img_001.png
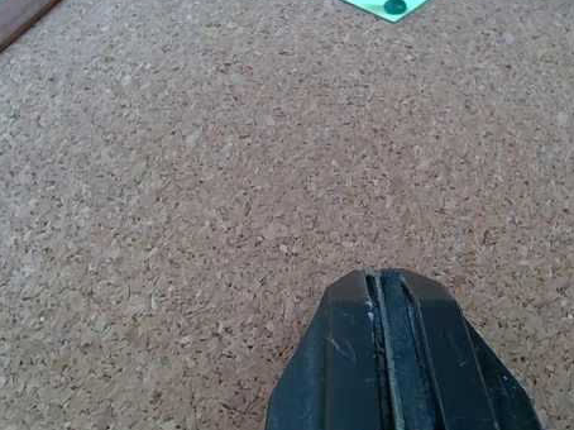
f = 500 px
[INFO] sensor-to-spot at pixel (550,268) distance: 106 millimeters
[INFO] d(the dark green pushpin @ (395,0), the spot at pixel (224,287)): 122 millimeters
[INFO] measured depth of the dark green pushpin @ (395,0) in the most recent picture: 174 millimeters
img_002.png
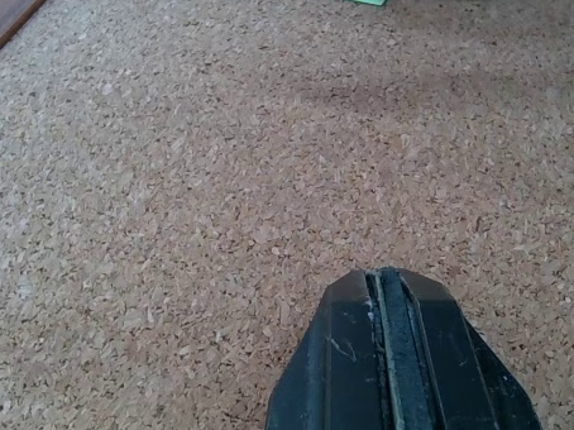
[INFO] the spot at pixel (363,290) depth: 86 millimeters
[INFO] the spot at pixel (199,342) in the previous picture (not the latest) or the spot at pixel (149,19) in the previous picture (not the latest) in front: the spot at pixel (199,342) in the previous picture (not the latest)
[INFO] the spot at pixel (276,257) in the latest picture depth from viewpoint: 114 millimeters
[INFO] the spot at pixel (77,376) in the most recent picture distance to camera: 104 millimeters
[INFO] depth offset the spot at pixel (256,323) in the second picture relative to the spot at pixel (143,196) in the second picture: -24 millimeters
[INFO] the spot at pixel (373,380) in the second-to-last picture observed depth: 63 millimeters
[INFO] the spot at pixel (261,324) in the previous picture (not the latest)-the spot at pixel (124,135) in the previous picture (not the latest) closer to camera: the spot at pixel (261,324) in the previous picture (not the latest)
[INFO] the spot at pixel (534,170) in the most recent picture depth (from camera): 118 millimeters
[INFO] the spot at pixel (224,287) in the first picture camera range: 110 millimeters
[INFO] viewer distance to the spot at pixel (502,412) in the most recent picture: 59 millimeters
